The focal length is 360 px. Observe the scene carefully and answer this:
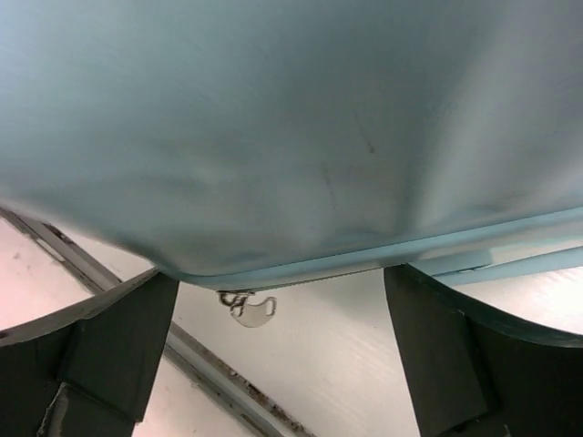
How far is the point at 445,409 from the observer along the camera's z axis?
0.092 meters

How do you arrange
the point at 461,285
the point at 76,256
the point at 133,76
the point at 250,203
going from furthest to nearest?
the point at 76,256
the point at 461,285
the point at 250,203
the point at 133,76

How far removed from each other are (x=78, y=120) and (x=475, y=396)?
0.321 feet

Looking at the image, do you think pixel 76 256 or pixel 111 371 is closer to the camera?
pixel 111 371

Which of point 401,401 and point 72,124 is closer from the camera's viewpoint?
point 72,124

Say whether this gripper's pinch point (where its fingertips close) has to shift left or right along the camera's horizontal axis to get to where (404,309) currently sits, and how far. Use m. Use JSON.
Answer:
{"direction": "right", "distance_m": 0.044}

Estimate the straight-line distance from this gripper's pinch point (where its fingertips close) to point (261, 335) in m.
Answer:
0.138

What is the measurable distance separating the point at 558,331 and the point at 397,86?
6.1 cm

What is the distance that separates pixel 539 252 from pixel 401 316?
0.147 meters

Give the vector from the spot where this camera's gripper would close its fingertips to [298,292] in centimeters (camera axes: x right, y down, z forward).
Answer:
(0.9, 3.4, 11.9)

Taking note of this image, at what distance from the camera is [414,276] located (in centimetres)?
11.9

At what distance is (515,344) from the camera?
6.4cm

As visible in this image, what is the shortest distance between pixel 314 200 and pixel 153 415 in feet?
0.861

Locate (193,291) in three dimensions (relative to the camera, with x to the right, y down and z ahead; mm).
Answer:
(-80, 57, 289)

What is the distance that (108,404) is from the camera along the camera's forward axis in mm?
93

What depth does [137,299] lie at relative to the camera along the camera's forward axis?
11.0 centimetres

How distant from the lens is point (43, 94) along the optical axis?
6.2cm

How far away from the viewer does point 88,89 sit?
2.46 inches

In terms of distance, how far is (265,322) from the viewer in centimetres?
27.0

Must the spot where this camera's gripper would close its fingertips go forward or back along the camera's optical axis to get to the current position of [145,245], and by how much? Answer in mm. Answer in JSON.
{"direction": "back", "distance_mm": 41}

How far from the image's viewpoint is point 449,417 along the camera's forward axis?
89 mm

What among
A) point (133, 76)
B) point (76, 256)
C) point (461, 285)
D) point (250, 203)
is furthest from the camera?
point (76, 256)

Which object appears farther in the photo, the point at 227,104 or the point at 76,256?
the point at 76,256

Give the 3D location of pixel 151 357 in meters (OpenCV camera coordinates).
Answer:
(-0.048, 0.046, 0.121)

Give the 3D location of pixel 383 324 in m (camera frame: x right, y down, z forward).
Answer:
(0.063, 0.072, 0.250)

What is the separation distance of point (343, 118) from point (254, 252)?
0.193ft

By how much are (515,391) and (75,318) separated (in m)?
0.095
